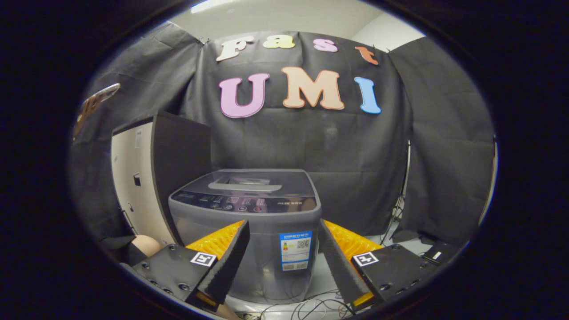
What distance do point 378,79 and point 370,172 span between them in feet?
2.439

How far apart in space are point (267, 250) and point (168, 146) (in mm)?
358

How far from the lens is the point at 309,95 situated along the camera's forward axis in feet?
2.176

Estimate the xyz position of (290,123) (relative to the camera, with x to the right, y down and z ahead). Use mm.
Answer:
(11, -241, 700)

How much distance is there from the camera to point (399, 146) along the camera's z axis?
0.742 meters

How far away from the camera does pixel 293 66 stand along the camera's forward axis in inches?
25.32

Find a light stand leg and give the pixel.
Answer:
[397,209]

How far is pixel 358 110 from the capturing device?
0.698m

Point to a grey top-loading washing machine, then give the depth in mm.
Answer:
[248,209], 257 mm

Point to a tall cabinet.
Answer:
(146,178)

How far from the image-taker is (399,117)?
0.708 m

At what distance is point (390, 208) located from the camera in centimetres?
81.6

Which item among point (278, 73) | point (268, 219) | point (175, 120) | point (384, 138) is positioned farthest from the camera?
point (384, 138)

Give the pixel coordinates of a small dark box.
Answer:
[438,252]

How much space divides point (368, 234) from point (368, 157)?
2.085ft

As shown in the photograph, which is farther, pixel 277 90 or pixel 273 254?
pixel 277 90

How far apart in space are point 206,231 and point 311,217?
210 millimetres

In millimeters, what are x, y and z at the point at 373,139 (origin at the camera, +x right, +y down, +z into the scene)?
(485, -170, 716)

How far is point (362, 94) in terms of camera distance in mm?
684

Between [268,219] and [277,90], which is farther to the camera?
[277,90]

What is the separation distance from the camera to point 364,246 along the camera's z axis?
8.3 cm
